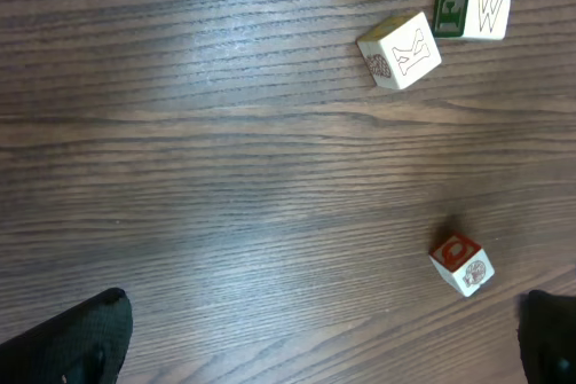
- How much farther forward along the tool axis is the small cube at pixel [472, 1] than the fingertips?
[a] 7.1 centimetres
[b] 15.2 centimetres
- b
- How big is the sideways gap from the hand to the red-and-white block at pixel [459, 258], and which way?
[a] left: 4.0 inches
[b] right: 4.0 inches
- b
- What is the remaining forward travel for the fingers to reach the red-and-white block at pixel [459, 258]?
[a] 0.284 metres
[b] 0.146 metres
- b
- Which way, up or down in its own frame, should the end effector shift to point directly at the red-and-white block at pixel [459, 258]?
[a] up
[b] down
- b
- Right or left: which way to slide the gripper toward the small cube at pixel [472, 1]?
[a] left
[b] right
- b
